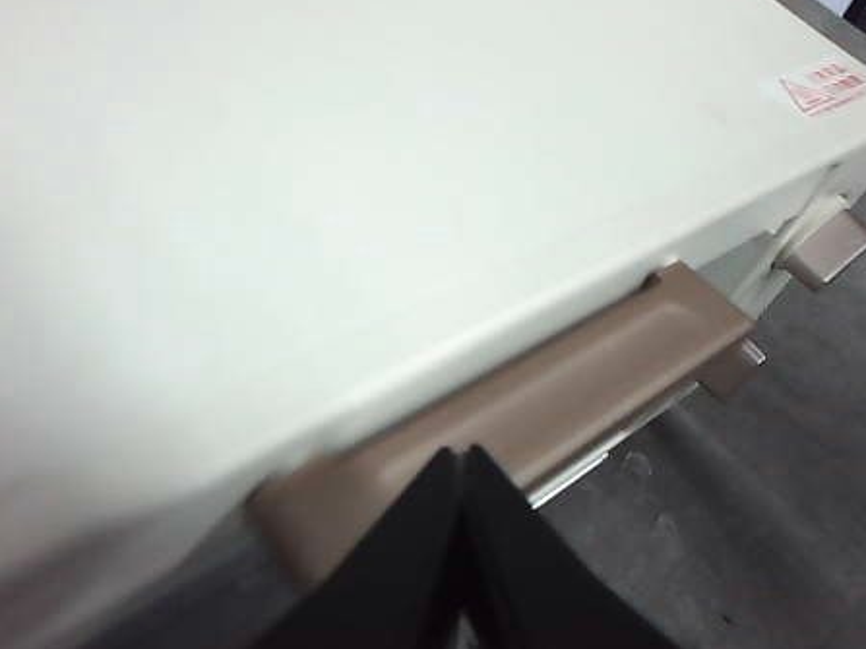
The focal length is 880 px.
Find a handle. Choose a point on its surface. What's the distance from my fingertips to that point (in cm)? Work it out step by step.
Where the fingertips would meet: pixel (469, 469), depth ≈ 12.3 cm
Handle: pixel (545, 403), depth ≈ 19.3 cm
Ahead = object depth - fingertip depth = 19.3 - 12.3 = 7.0 cm
Right of the fingertips ≈ 1.7 cm
Down from the fingertips ≈ 0.2 cm
Distance = sqrt(ahead^2 + right^2 + down^2) = sqrt(7.0^2 + 1.7^2 + 0.2^2) = 7.2 cm
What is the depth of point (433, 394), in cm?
18.6
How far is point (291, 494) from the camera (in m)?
0.163
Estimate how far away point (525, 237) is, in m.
0.209
